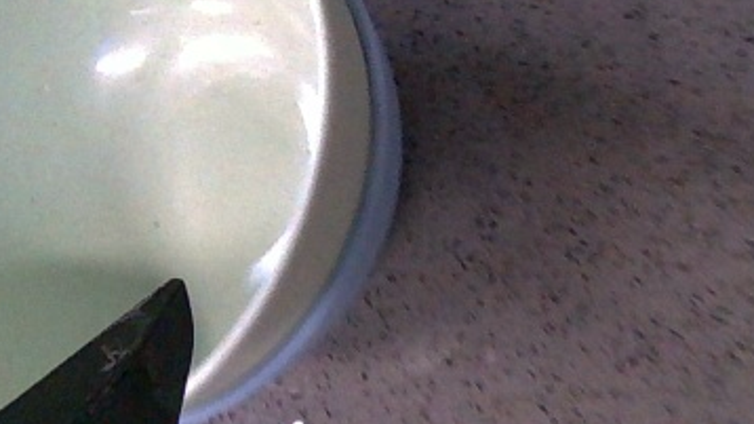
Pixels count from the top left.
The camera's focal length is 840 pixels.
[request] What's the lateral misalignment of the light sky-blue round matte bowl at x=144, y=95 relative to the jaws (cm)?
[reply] 10.1 cm left
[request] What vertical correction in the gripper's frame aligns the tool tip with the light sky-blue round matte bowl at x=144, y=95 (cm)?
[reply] 5.3 cm down
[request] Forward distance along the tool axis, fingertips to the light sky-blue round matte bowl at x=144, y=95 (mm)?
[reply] 148 mm
